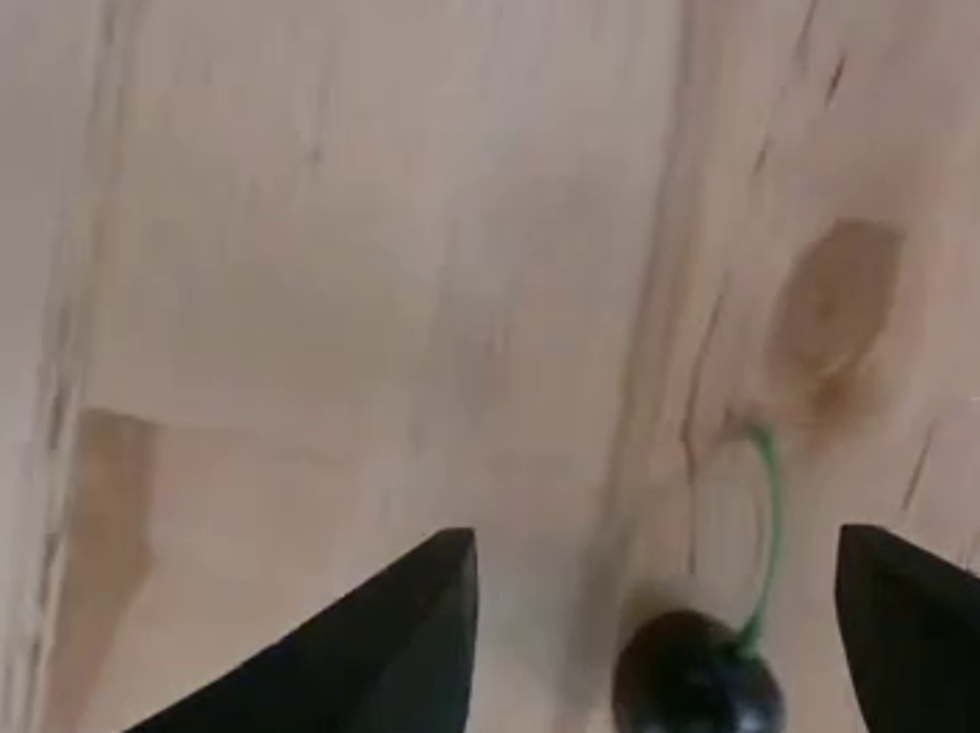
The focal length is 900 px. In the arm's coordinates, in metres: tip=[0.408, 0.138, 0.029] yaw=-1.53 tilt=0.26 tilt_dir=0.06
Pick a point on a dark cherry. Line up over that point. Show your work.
Dark cherry: pixel (698, 695)
Where the gripper would land: (655, 505)
Gap right in the image ≈ 0.007 m
Gap up in the image ≈ -0.029 m
Image right, in the arm's axes = (cos(yaw), sin(yaw)) = (cos(-1.53), sin(-1.53)) = (0.041, -0.999)
Image up, in the arm's axes = (-sin(yaw), cos(yaw)) = (0.999, 0.041)
Move = gap right × image right + gap up × image up = 0.007 × (0.041, -0.999) + (-0.029) × (0.999, 0.041) = (-0.029, -0.008) m
New position = tip + move = (0.408, 0.138) + (-0.029, -0.008) = (0.379, 0.130) m
Length of the move = √((-0.029)² + (-0.008)²) = 0.030 m
Lined up before the move (within 0.02 m)? 0.030 ≥ 0.02, so no
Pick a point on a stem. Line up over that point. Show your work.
Stem: pixel (762, 434)
Where the gripper would land: (655, 505)
Gap right in the image ≈ 0.016 m
Gap up in the image ≈ 0.011 m
Image right, in the arm's axes = (cos(yaw), sin(yaw)) = (cos(-1.53), sin(-1.53)) = (0.041, -0.999)
Image up, in the arm's axes = (-sin(yaw), cos(yaw)) = (0.999, 0.041)
Move = gap right × image right + gap up × image up = 0.016 × (0.041, -0.999) + 0.011 × (0.999, 0.041) = (0.012, -0.016) m
New position = tip + move = (0.408, 0.138) + (0.012, -0.016) = (0.420, 0.122) m
Length of the move = √(0.012² + (-0.016)²) = 0.02000 m
Lined up before the move (within 0.02 m)? 0.02000 ≥ 0.02, so no
